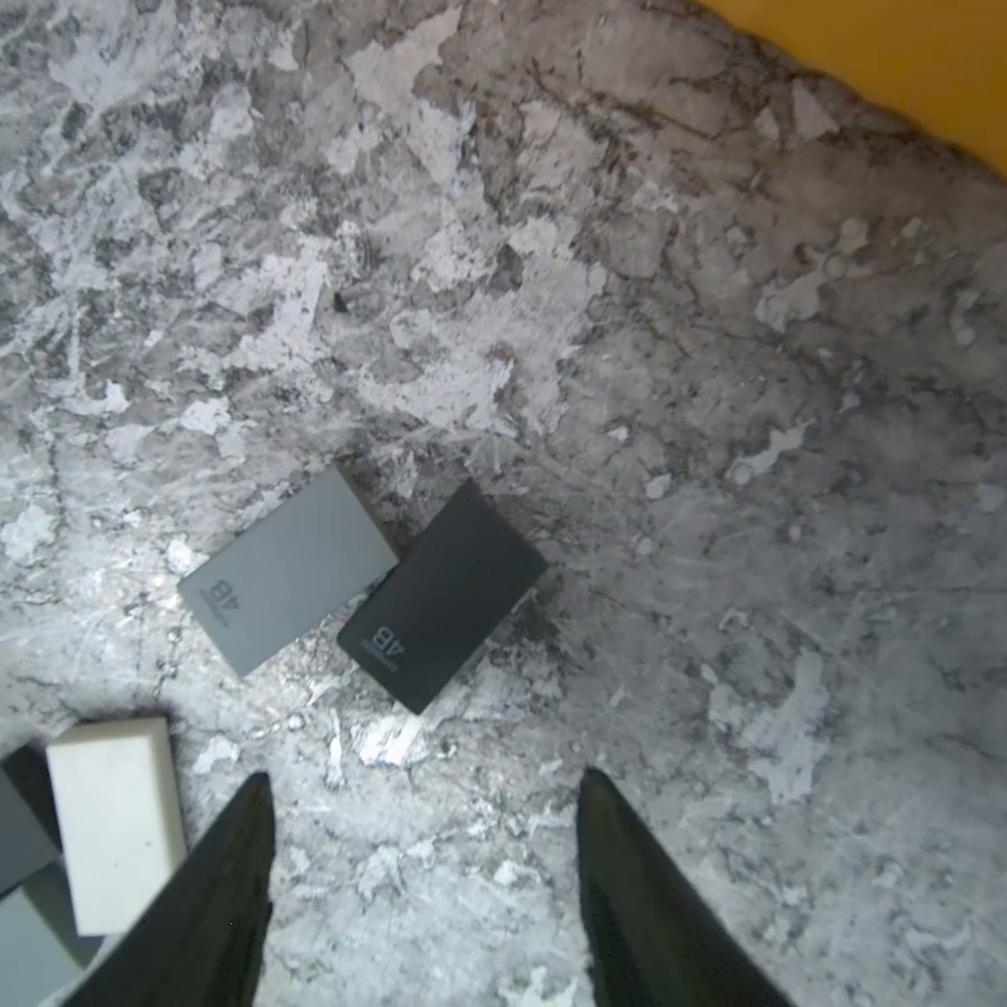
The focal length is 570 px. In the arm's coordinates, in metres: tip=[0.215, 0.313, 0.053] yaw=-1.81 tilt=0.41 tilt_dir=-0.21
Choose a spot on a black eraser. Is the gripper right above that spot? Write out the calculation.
Black eraser: pixel (440, 601)
Going straight down, the gripper lands at: (434, 703)
Gap right in the picture ≈ 0.002 m
Gap up in the picture ≈ 0.027 m
Picture right, in the arm's axes = (cos(yaw), sin(yaw)) = (cos(-1.81), sin(-1.81)) = (-0.237, -0.972)
Picture up, in the arm's axes = (-sin(yaw), cos(yaw)) = (0.972, -0.237)
Move = gap right · picture right + gap up · picture up = 0.002 · (-0.237, -0.972) + 0.027 · (0.972, -0.237) = (0.026, -0.008) m
Target = tip + move = (0.215, 0.313) + (0.026, -0.008) = (0.241, 0.305) m
Distance to move = √(0.026² + (-0.008)²) = 0.027 m
Lined up (within 0.02 m)? 0.027 ≥ 0.02, so no
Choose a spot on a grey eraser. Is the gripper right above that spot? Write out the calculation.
Grey eraser: pixel (287, 571)
Going straight down, the gripper lands at: (434, 703)
Gap right in the picture ≈ -0.033 m
Gap up in the picture ≈ 0.032 m
Picture right, in the arm's axes = (cos(yaw), sin(yaw)) = (cos(-1.81), sin(-1.81)) = (-0.237, -0.972)
Picture up, in the arm's axes = (-sin(yaw), cos(yaw)) = (0.972, -0.237)
Move = gap right · picture right + gap up · picture up = -0.033 · (-0.237, -0.972) + 0.032 · (0.972, -0.237) = (0.039, 0.024) m
Target = tip + move = (0.215, 0.313) + (0.039, 0.024) = (0.254, 0.337) m
Distance to move = √(0.039² + 0.024²) = 0.046 m
Lined up (within 0.02 m)? 0.046 ≥ 0.02, so no
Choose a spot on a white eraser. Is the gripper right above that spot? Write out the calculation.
White eraser: pixel (117, 819)
Going straight down, the gripper lands at: (434, 703)
Gap right in the picture ≈ -0.075 m
Gap up in the picture ≈ -0.023 m
Picture right, in the arm's axes = (cos(yaw), sin(yaw)) = (cos(-1.81), sin(-1.81)) = (-0.237, -0.972)
Picture up, in the arm's axes = (-sin(yaw), cos(yaw)) = (0.972, -0.237)
Move = gap right · picture right + gap up · picture up = -0.075 · (-0.237, -0.972) + (-0.023) · (0.972, -0.237) = (-0.005, 0.078) m
Target = tip + move = (0.215, 0.313) + (-0.005, 0.078) = (0.210, 0.391) m
Distance to move = √((-0.005)² + 0.078²) = 0.078 m
Lined up (within 0.02 m)? 0.078 ≥ 0.02, so no
